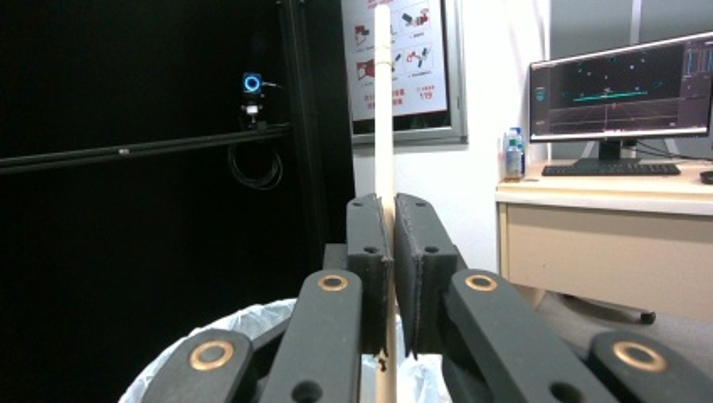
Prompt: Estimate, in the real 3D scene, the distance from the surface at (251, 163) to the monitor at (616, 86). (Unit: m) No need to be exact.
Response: 1.5

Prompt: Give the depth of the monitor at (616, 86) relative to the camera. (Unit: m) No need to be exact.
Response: 1.4

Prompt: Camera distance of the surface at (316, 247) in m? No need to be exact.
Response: 1.6

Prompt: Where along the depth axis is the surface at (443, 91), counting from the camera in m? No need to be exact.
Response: 1.4

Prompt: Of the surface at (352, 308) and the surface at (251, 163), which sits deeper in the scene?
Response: surface at (251, 163)

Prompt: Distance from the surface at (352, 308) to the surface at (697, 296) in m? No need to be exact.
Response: 1.5

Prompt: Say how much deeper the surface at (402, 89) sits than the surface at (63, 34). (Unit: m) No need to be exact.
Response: 0.5

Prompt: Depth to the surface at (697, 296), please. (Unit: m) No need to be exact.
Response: 1.1

